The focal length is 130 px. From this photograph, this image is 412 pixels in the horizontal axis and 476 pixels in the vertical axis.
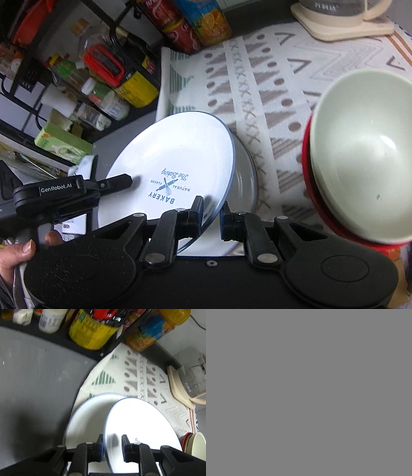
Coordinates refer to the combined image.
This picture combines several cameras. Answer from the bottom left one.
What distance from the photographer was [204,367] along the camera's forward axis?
0.376 metres

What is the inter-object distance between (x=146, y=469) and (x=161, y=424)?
162mm

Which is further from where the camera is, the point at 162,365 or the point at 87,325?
the point at 162,365

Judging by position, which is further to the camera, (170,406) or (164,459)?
(170,406)

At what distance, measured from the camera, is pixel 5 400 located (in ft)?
0.604

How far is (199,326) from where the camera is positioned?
348 millimetres

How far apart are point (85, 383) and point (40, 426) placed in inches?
4.74

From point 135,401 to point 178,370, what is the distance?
41.4 cm

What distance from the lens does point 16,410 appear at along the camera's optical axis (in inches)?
7.48

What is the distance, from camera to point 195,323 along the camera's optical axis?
1.136 ft

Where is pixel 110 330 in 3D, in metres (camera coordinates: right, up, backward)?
(0.014, 0.132, -0.256)

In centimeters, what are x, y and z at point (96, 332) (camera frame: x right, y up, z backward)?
(-1.4, 12.6, -25.2)

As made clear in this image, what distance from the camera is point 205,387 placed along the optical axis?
401mm

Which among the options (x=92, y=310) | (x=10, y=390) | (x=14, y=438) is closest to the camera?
(x=14, y=438)

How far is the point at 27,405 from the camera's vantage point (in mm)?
204

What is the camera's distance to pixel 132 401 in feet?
0.632

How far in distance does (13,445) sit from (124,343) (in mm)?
427
